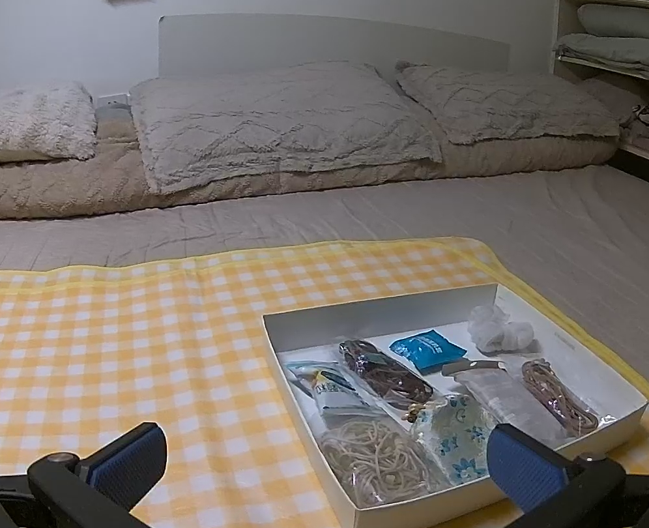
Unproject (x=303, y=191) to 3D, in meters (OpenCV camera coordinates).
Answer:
(-0.045, -0.159, 1.067)

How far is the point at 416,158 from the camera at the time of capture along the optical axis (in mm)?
1139

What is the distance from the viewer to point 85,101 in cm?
99.4

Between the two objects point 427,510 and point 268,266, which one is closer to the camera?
point 427,510

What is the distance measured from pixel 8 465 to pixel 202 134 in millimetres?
797

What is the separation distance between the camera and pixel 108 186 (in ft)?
2.97

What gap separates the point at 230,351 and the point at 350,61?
1.11 metres

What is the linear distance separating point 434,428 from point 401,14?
1359 millimetres

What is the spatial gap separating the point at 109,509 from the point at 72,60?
1353mm

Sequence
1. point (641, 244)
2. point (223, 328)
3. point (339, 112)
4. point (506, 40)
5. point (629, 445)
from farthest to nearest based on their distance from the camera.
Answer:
point (506, 40) → point (339, 112) → point (641, 244) → point (223, 328) → point (629, 445)

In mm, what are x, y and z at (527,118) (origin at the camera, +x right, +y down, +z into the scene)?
(578, -428, 1273)

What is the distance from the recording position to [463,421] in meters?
0.37

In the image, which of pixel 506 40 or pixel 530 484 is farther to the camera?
pixel 506 40

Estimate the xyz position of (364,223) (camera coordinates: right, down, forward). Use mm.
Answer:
(74, -76, 899)

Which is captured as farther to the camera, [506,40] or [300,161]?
[506,40]

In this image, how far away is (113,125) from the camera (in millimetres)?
1024

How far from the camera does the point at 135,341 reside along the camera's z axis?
1.768ft

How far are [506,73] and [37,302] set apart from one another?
147.0cm

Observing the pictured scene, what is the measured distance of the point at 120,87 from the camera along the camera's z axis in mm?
1186

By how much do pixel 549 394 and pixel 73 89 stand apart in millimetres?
1119

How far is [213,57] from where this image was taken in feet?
4.06

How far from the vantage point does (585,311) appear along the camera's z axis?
2.086 ft

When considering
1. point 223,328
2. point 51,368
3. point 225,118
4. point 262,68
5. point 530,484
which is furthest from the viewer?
point 262,68
